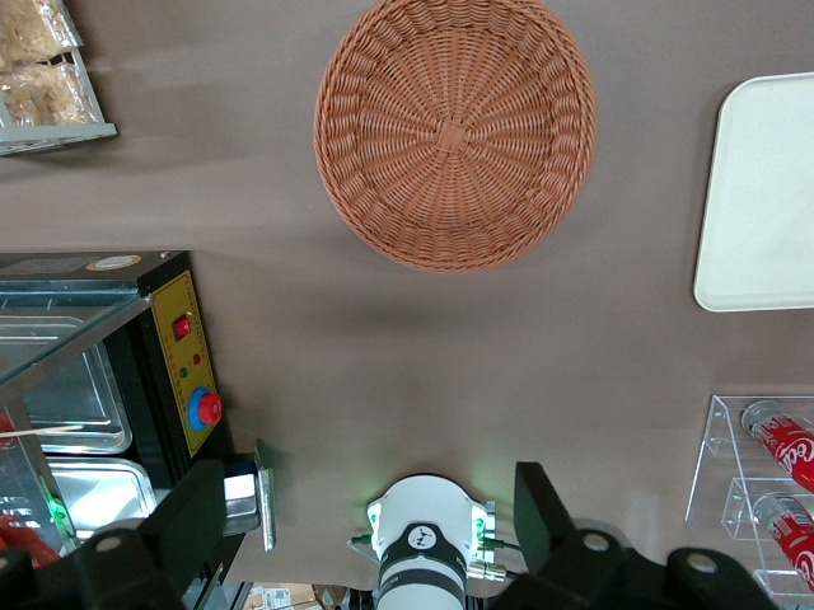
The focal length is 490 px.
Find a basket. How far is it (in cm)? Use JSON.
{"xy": [457, 128], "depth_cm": 54.9}
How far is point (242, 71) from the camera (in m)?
0.554
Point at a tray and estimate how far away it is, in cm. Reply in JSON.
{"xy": [763, 191], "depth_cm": 55.8}
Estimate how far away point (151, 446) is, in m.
0.612
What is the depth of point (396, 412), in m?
0.719
